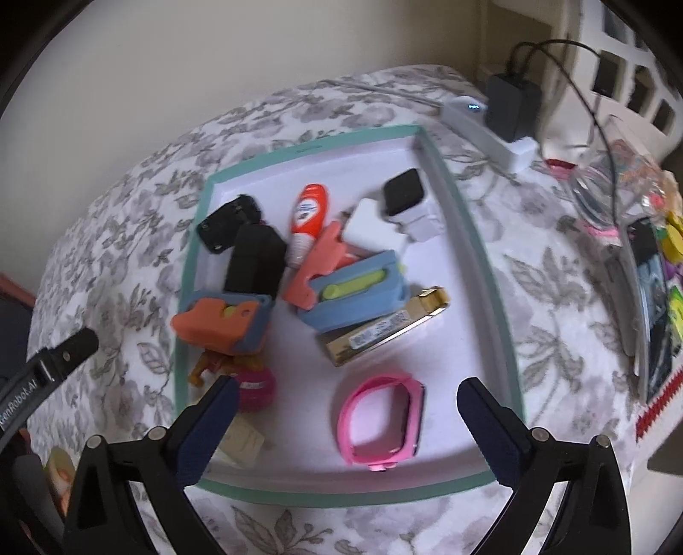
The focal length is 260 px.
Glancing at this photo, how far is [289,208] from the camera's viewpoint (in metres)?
0.230

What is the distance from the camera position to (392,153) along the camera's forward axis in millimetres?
235

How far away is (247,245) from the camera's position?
173 millimetres

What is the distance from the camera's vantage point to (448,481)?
0.121 m

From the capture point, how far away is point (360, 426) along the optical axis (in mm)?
158

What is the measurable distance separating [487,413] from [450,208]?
0.170 metres

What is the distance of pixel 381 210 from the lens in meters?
0.178

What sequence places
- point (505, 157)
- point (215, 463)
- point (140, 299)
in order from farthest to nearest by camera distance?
point (140, 299)
point (505, 157)
point (215, 463)

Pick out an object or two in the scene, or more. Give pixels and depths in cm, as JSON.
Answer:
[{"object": "black charger", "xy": [508, 106], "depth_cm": 15.3}, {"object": "teal-rimmed white tray", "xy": [460, 221], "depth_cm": 18.2}, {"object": "gold bar", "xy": [383, 332], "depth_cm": 15.6}, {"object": "blue case", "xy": [354, 290], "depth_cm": 15.8}, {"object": "orange-and-blue case", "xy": [222, 320], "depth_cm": 14.5}, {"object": "orange bottle", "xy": [309, 214], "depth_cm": 19.8}]

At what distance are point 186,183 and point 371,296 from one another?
1.050ft

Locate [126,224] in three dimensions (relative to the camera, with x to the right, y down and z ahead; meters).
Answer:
(-0.356, -0.123, 0.301)

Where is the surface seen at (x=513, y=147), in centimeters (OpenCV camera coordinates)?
(16.4, -15.0, 18.6)

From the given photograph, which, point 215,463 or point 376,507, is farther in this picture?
point 215,463

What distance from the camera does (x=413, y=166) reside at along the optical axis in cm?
22.4

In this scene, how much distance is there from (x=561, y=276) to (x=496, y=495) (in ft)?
0.583

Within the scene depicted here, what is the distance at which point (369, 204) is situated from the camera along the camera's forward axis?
181 mm

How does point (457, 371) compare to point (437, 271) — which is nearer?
point (457, 371)

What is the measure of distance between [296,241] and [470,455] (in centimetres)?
19.7
